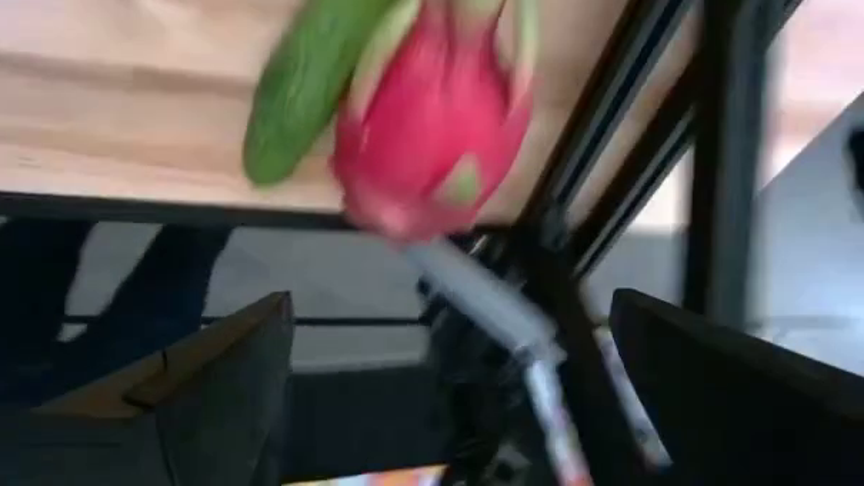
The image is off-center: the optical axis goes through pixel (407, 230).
Operator: Tell me where the cucumber is, measured from the fingertips: x, y, z in centimetres, camera axes x right, y down, z forward.
Robot: [-6.4, -8.2, 10.6]
